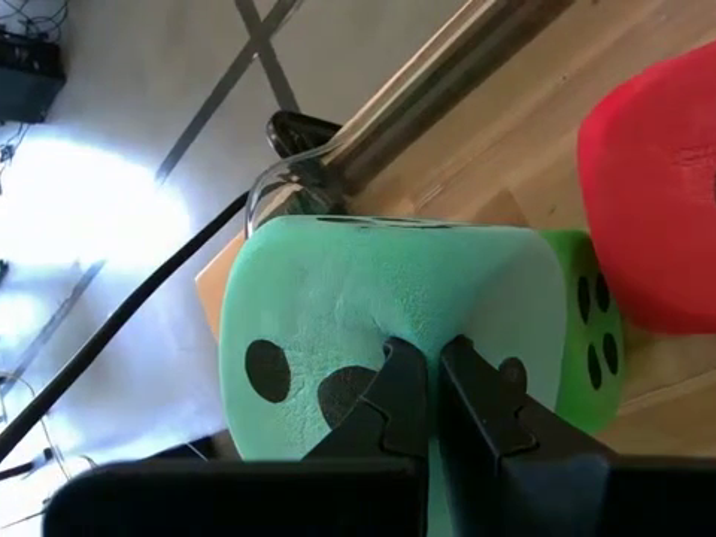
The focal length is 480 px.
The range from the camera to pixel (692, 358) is 20 centimetres.
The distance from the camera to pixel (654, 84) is 14 centimetres.
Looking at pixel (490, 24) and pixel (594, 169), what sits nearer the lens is pixel (594, 169).
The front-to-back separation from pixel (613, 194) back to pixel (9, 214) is 340 centimetres.
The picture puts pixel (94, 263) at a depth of 266 centimetres.
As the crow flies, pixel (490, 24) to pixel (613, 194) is 13 centimetres.
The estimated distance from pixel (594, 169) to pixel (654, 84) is 3 centimetres.
